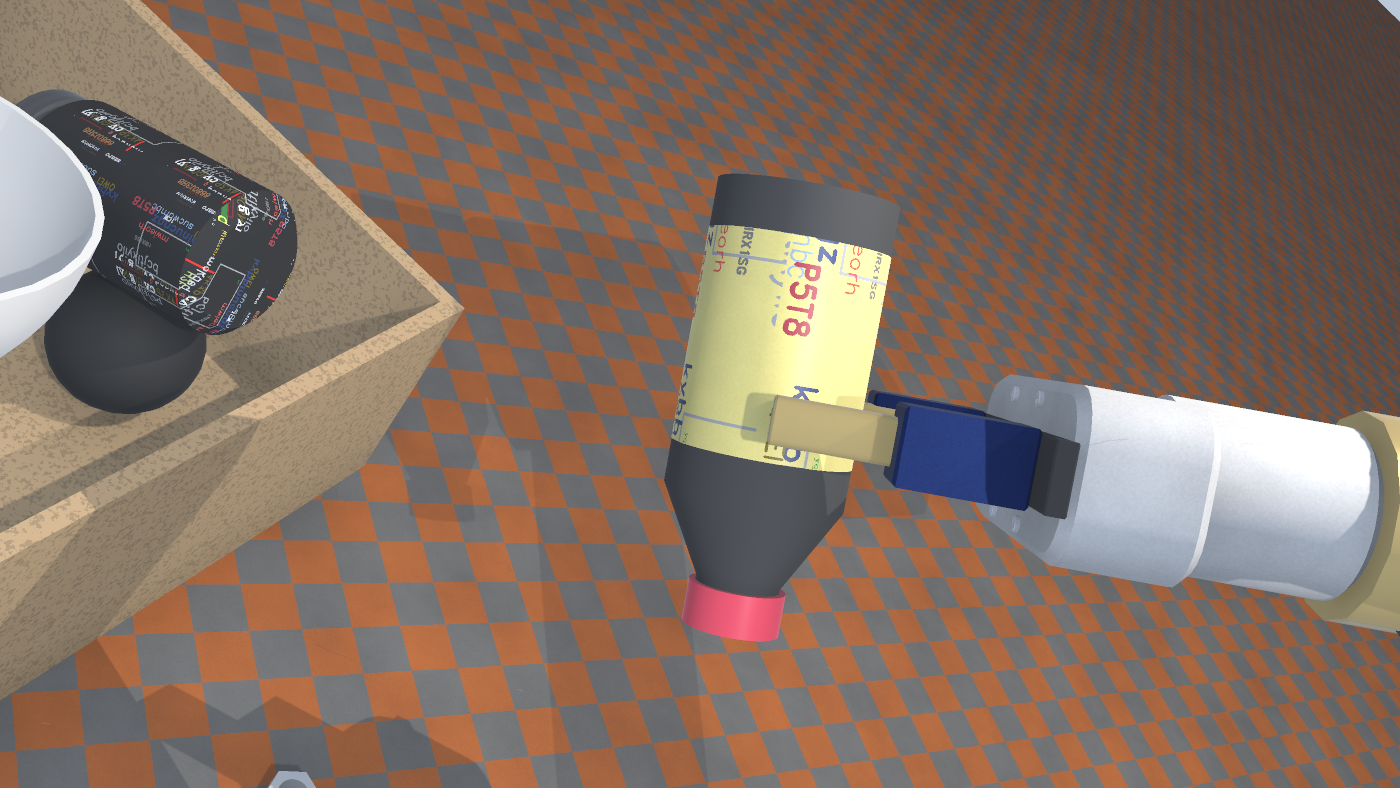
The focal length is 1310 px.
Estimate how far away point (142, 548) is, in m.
0.49
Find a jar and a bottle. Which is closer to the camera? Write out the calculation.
Jar: pixel (175, 217), depth ≈ 51.2 cm
Bottle: pixel (751, 350), depth ≈ 37.0 cm
Depths: 37.0 < 51.2
Closer to the camera: bottle
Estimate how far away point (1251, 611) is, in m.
1.08
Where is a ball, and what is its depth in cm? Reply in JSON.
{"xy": [120, 349], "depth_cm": 55.6}
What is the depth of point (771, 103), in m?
1.22
